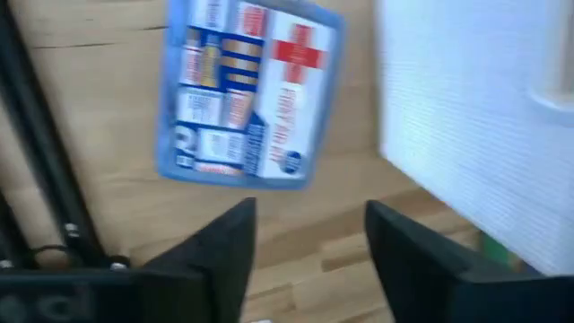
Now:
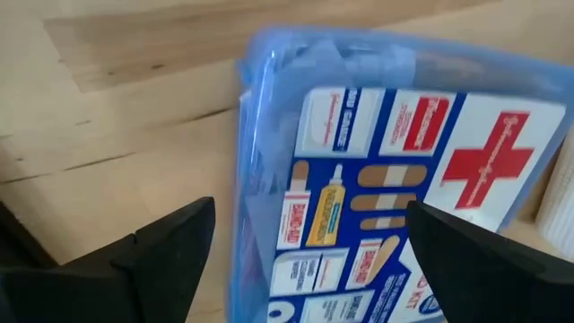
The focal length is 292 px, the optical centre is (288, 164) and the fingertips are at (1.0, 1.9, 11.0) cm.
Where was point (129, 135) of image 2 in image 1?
[112, 32]
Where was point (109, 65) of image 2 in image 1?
out of view
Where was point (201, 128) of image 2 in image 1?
[150, 36]
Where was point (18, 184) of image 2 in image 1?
[43, 50]
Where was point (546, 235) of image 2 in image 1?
[386, 150]
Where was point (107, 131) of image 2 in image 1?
[101, 27]
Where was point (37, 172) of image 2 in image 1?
[55, 44]
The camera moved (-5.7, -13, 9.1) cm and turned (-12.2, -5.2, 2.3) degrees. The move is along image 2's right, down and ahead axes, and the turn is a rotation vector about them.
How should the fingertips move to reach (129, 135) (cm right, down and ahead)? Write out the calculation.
Match in image 1: (112, 32)
Lens distortion: small
Corrected for the turn = (112, 32) rotated by (12.2, 5.2, -2.3) degrees = (121, -35)
Shift in y = -35 - 135 = -170 px
Pixels from centre = -35 - 164 = -199 px
Depth = (focal length * move down - pixels from centre * move ahead) / shift = (292 * (-13) - (-199) * 9.1) / (-170) = (-3796 - (-1810.9)) / (-170) = -1985.1 / (-170) = 11.7 cm
Right of the camera = (x - centre x) * depth / focal length = (129 - 288) * 11.7 / 292 = -6.4 cm
Down from the camera = (y - centre y) * depth / focal length = (135 - 164) * 11.7 / 292 = -1.2 cm
From the fingertips = (right, down, depth) - fingertips = (-6.4, -1.2, 11.7) - (1.0, 1.9, 11.0) = (-7.4, -3.1, 0.7) cm
Between the fingers? no
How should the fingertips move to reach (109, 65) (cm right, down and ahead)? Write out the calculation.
Match in image 1: out of view, so can't triangulate
Depth by eye: about 10.2 cm
Right of the camera = (x - centre x) * depth / focal length = (109 - 288) * 10.2 / 292 = -6.3 cm
Down from the camera = (y - centre y) * depth / focal length = (65 - 164) * 10.2 / 292 = -3.5 cm
From the fingertips = (right, down, depth) - fingertips = (-6.3, -3.5, 10.2) - (1.0, 1.9, 11.0) = (-7.3, -5.4, -0.8) cm
Between the fingers? no
